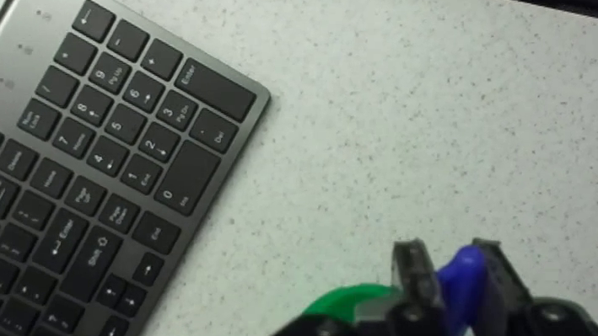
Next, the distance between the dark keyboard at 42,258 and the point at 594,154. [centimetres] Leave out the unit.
29.4
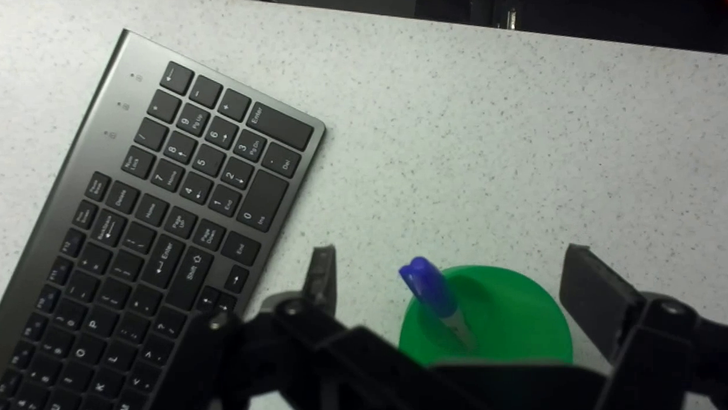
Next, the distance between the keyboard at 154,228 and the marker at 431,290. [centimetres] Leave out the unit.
18.9
